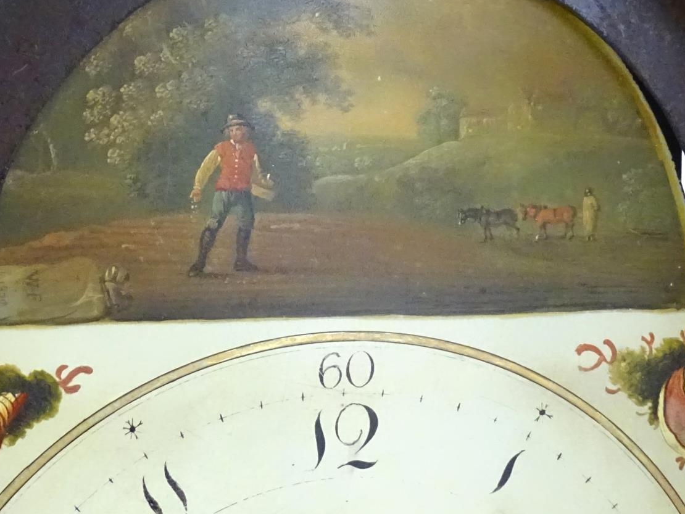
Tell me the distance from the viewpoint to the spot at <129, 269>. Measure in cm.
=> approx. 74.3 cm
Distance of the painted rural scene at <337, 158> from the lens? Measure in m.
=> approx. 0.758 m
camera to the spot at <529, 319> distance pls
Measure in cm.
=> approx. 78.0 cm
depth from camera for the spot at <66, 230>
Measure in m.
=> approx. 0.735 m
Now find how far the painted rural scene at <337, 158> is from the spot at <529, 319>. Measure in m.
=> approx. 0.095 m
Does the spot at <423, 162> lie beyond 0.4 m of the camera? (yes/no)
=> yes
